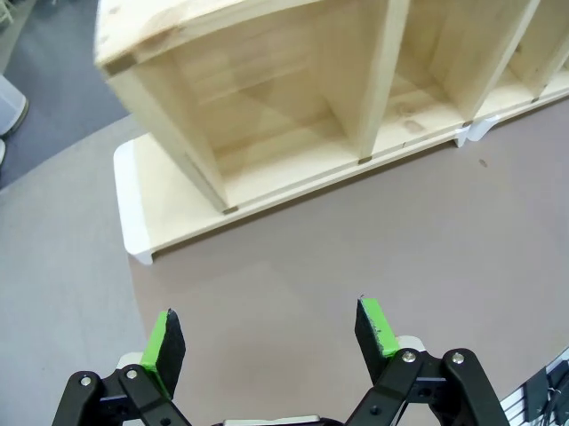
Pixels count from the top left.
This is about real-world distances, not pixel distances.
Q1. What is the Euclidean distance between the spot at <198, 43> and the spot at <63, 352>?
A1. About 1.613 metres, straight-line.

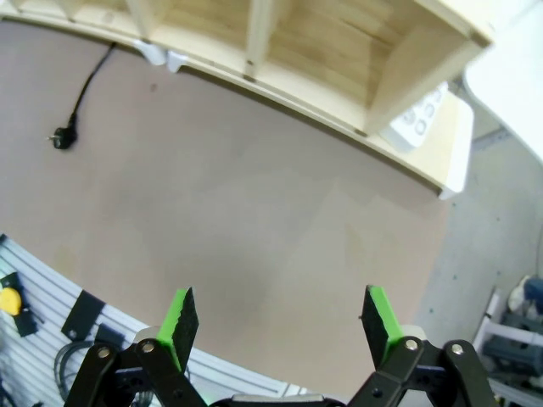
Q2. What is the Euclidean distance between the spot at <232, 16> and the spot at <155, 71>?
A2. About 0.166 metres, straight-line.

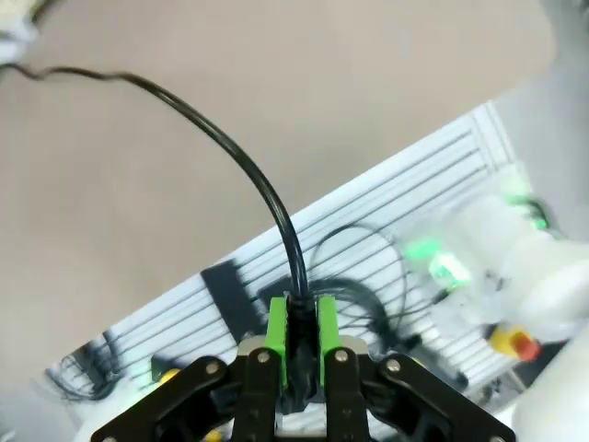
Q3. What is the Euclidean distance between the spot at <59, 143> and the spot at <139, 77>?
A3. About 0.134 metres, straight-line.

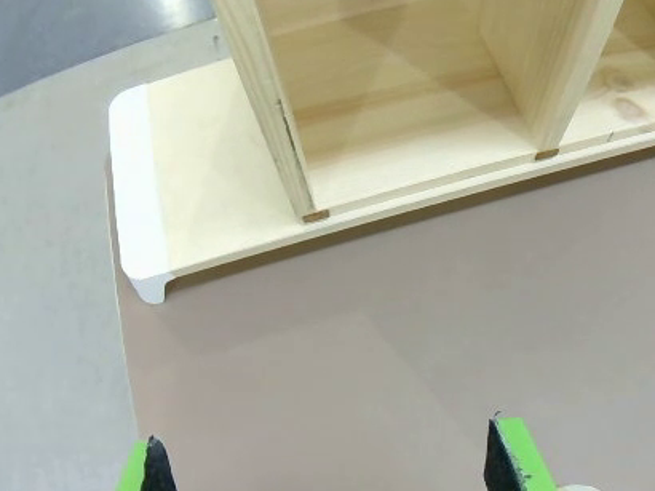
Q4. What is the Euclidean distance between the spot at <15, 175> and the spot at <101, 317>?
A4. About 0.611 metres, straight-line.

